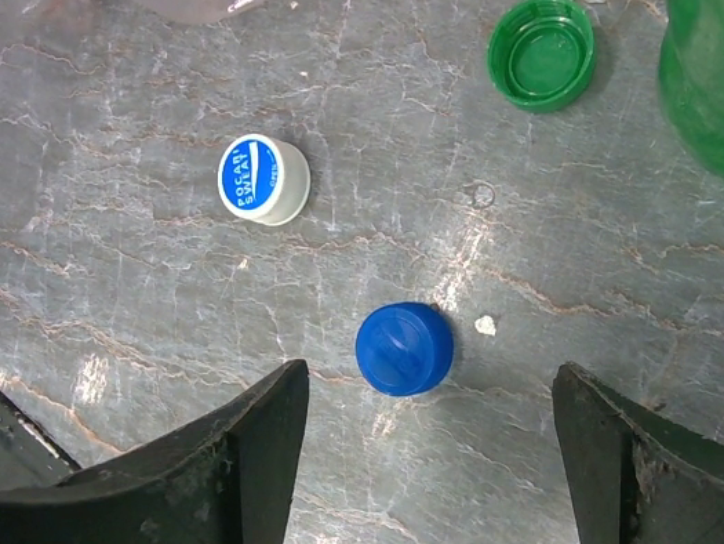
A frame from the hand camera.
### Cutting the photo along a vertical line between the green screw cap seen at (544, 50) and the blue-topped white cap seen at (264, 178), which half, right or left, would the blue-topped white cap seen at (264, 178) end up in?
Left.

### In a copy of this image mirrored top-to-bottom, is the blue-topped white cap seen at (264, 178) to the right or left of the plain blue cap seen at (401, 345)?
Left.

### If a cursor that belongs on the plain blue cap seen at (401, 345) sat on the green screw cap seen at (544, 50) instead, which way would it be off, left or right?
Right.

